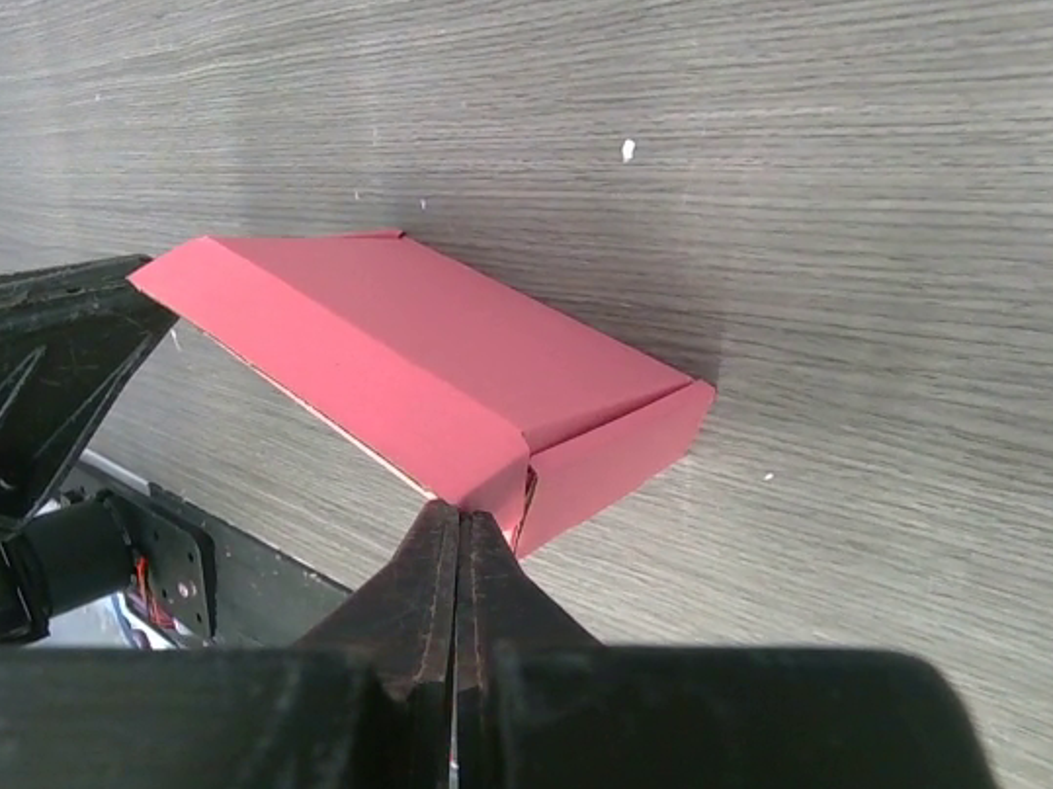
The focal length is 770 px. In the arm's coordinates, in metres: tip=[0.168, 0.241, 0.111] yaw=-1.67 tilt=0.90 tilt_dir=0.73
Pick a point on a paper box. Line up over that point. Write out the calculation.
Paper box: pixel (518, 415)
Going straight down, the gripper lands at: (550, 484)
Error right in the picture ≈ -0.003 m
Error up in the picture ≈ 0.017 m
Picture right, in the arm's axes = (cos(yaw), sin(yaw)) = (cos(-1.67), sin(-1.67)) = (-0.099, -0.995)
Picture up, in the arm's axes = (-sin(yaw), cos(yaw)) = (0.995, -0.099)
Move = error right × picture right + error up × picture up = -0.003 × (-0.099, -0.995) + 0.017 × (0.995, -0.099) = (0.017, 0.001) m
New position = tip + move = (0.168, 0.241) + (0.017, 0.001) = (0.185, 0.242) m
Distance to move = √(0.017² + 0.001²) = 0.017 m
Lined up already (within 0.02 m)? 0.017 < 0.02, so yes
